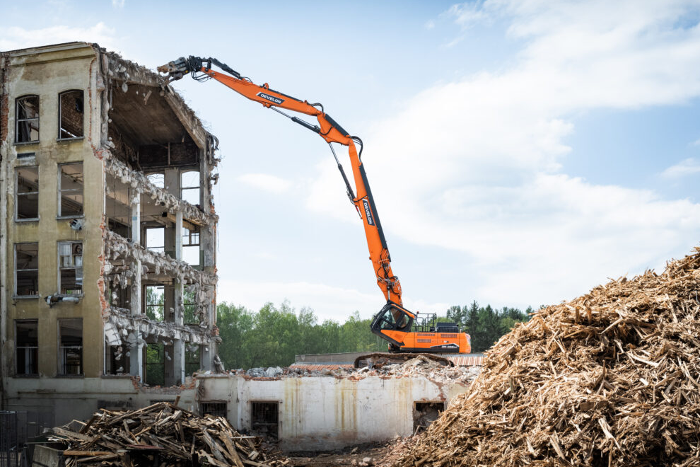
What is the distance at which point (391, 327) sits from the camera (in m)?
22.9

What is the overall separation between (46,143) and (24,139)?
5.90 ft

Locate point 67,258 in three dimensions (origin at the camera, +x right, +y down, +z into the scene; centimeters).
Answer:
(-1030, 92, 2478)

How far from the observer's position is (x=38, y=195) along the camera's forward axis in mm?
25948

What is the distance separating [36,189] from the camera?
28.8 meters

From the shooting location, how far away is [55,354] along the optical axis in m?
24.1

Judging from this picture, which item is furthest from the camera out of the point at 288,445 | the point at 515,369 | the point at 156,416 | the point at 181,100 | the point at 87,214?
the point at 181,100

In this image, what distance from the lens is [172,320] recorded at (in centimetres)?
3320

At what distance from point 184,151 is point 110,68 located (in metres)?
8.30

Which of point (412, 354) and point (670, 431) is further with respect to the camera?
point (412, 354)

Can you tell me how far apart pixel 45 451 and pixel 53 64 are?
17634 mm

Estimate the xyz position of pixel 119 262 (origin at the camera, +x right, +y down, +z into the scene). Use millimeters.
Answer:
(-9447, 1201, 27809)

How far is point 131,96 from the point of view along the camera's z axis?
29.8m

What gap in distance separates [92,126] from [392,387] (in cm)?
1491

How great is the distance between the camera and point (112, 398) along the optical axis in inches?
895

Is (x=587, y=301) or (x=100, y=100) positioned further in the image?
(x=100, y=100)

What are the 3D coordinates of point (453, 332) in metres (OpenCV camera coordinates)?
(3.48, 3.34, 22.81)

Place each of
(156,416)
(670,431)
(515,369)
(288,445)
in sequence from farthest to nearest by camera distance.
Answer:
(288,445)
(156,416)
(515,369)
(670,431)

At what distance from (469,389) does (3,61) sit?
2237 cm

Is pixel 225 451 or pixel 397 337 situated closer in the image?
pixel 225 451

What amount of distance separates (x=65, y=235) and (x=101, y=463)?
1358 cm

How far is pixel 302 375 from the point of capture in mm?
20649

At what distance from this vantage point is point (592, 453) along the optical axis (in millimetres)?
10720
